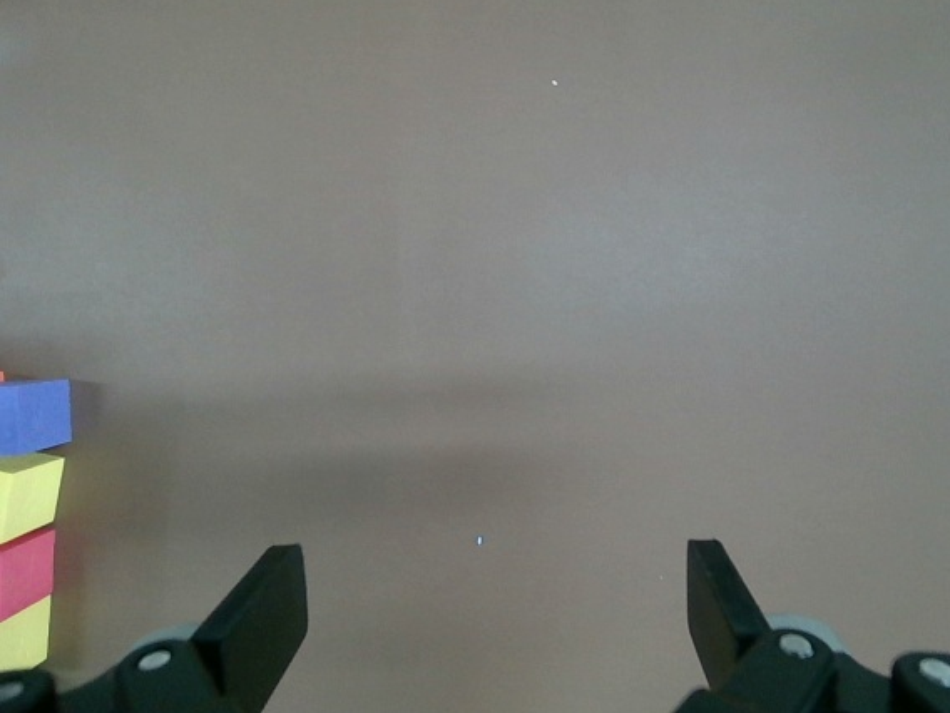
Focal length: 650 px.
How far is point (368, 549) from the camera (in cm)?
60.5
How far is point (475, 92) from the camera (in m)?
0.596
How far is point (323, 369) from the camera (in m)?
0.603
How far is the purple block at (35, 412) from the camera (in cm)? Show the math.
True span ≈ 6.2 cm
Edge pixels: (35, 380), (35, 451)
Span in pixels = 451 - 380 = 71 px
Depth = focal length × true span / span in pixels = 650 × 6.2 / 71 = 56.8 cm
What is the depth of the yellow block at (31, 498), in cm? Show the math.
True span ≈ 6.8 cm
Edge pixels: (31, 454), (31, 529)
Span in pixels = 529 - 454 = 75 px
Depth = focal length × true span / span in pixels = 650 × 6.8 / 75 = 58.9 cm
